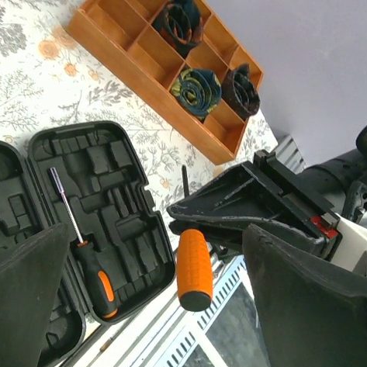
* **end effector lateral offset to the black-and-orange screwdriver at pixel column 93, row 271:** left by 8.0 centimeters
* **the black-and-orange screwdriver at pixel column 93, row 271 offset from fingertips along pointing direction:** 7.9 centimeters
* **the orange handle at pixel column 194, row 269 z distance from camera:** 21.0 centimeters
* **lateral correction for the orange handle at pixel column 194, row 269:** right by 2.6 centimeters
